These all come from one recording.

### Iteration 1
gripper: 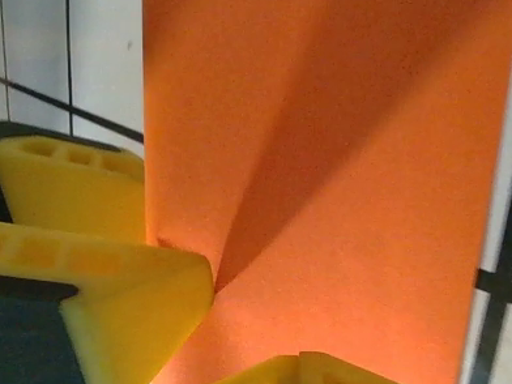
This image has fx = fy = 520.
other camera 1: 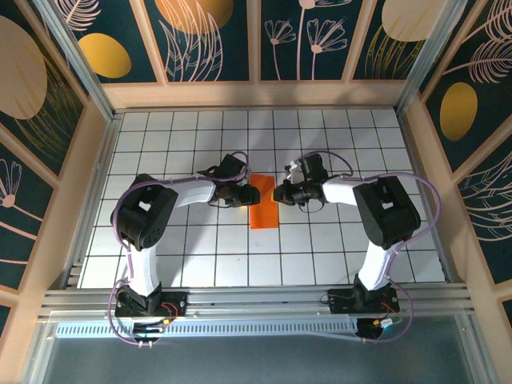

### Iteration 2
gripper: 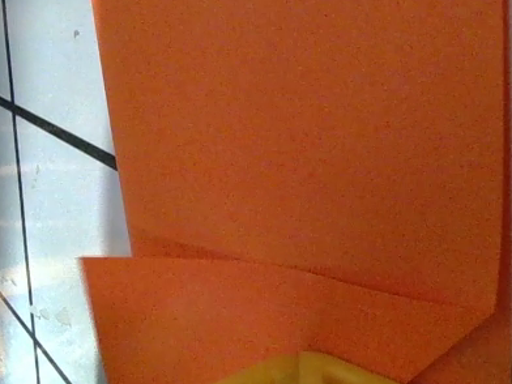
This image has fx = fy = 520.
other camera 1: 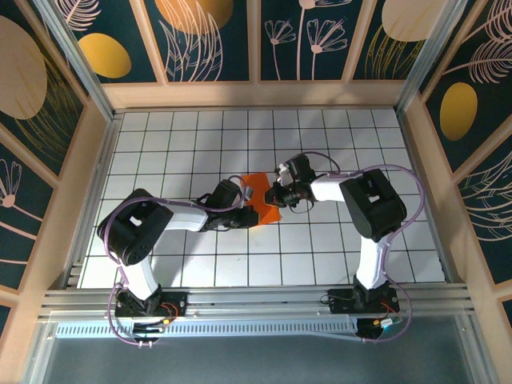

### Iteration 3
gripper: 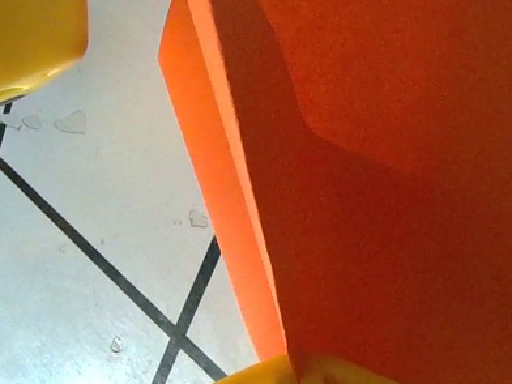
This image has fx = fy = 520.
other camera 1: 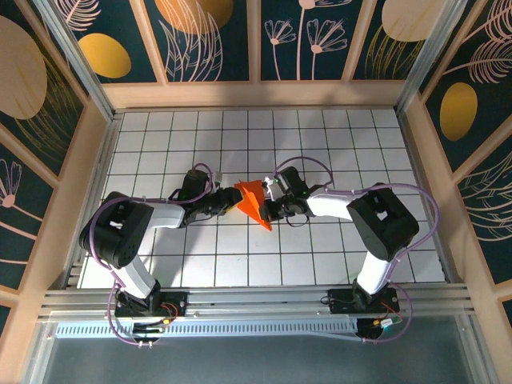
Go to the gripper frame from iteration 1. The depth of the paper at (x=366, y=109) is 102 mm.
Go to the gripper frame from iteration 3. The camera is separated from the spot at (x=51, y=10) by 90 mm.
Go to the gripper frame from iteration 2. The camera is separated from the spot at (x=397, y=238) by 73 mm.
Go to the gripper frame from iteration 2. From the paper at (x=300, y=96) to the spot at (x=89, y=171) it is 91 mm.
